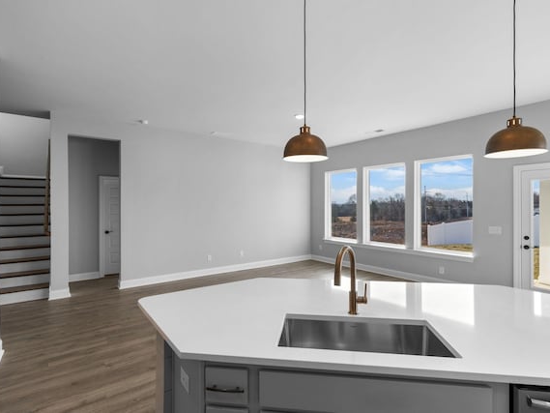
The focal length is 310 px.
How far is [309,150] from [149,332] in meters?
2.84

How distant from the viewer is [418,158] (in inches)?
217

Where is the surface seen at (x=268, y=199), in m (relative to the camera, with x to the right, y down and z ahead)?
(-0.15, -0.15, 7.01)

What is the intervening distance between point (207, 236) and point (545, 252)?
5.30m

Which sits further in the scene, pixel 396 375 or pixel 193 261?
pixel 193 261

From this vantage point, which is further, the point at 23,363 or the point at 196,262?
the point at 196,262

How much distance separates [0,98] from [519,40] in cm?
564

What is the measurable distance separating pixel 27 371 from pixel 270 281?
222cm

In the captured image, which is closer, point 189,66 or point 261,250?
point 189,66

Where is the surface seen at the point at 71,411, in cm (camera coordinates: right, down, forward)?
(-138, 139, 213)

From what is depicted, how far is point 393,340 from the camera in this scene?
1.53m

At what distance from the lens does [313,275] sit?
19.7ft

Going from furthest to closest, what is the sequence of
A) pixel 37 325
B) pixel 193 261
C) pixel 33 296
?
1. pixel 193 261
2. pixel 33 296
3. pixel 37 325

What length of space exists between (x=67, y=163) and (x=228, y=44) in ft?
11.1

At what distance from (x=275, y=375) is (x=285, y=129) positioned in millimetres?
4835

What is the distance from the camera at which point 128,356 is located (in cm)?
290

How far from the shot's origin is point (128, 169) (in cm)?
522

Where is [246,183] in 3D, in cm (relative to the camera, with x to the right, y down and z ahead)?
(-62, -49, 665)

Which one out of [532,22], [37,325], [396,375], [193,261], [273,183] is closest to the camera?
[396,375]

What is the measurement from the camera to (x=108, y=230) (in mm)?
5958

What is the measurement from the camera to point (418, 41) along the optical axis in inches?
101

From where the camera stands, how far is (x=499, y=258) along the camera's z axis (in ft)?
14.7

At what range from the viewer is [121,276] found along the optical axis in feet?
16.9
